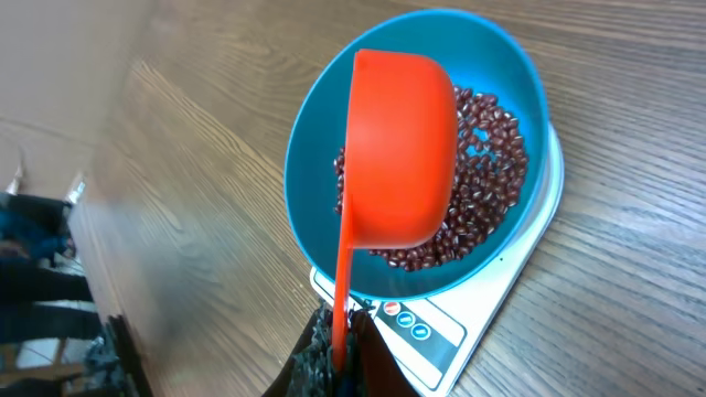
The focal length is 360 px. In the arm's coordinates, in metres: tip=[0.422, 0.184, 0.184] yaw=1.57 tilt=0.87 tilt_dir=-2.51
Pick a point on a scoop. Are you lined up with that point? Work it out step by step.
Scoop: pixel (403, 128)
Spot straight below the gripper: (500, 302)
Error right in the image ~ 0.018 m (as if seen from straight overhead; perspective puts the point's pixel left of the landing spot)
Error up in the image ~ 0.051 m
Image right, in the arm's axes = (cos(yaw), sin(yaw)) = (cos(1.57), sin(1.57)) = (0.001, 1.000)
Image up, in the arm's axes = (-sin(yaw), cos(yaw)) = (-1.000, 0.001)
Move = error right * image right + error up * image up = 0.018 * (0.001, 1.000) + 0.051 * (-1.000, 0.001) = (-0.051, 0.018) m
Goal = tip + move = (0.422, 0.184) + (-0.051, 0.018) = (0.371, 0.202) m
Length of the move = sqrt((-0.051)**2 + 0.018**2) = 0.054 m
Lined up (within 0.02 m)? 0.054 >= 0.02, so no
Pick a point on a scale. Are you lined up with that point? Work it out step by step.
Scale: pixel (432, 326)
Spot straight below the gripper: (500, 302)
Error right in the image ~ -0.047 m
Error up in the image ~ -0.019 m
Image right, in the arm's axes = (cos(yaw), sin(yaw)) = (cos(1.57), sin(1.57)) = (0.001, 1.000)
Image up, in the arm's axes = (-sin(yaw), cos(yaw)) = (-1.000, 0.001)
Move = error right * image right + error up * image up = -0.047 * (0.001, 1.000) + (-0.019) * (-1.000, 0.001) = (0.019, -0.047) m
Goal = tip + move = (0.422, 0.184) + (0.019, -0.047) = (0.441, 0.137) m
Length of the move = sqrt(0.019**2 + (-0.047)**2) = 0.051 m
Lined up (within 0.02 m)? 0.051 >= 0.02, so no
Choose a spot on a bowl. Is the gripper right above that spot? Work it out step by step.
Bowl: pixel (447, 34)
Spot straight below the gripper: (500, 302)
Error right in the image ~ -0.001 m
Error up in the image ~ 0.154 m
Image right, in the arm's axes = (cos(yaw), sin(yaw)) = (cos(1.57), sin(1.57)) = (0.001, 1.000)
Image up, in the arm's axes = (-sin(yaw), cos(yaw)) = (-1.000, 0.001)
Move = error right * image right + error up * image up = -0.001 * (0.001, 1.000) + 0.154 * (-1.000, 0.001) = (-0.154, -0.001) m
Goal = tip + move = (0.422, 0.184) + (-0.154, -0.001) = (0.268, 0.183) m
Length of the move = sqrt((-0.154)**2 + (-0.001)**2) = 0.154 m
Lined up (within 0.02 m)? 0.154 >= 0.02, so no
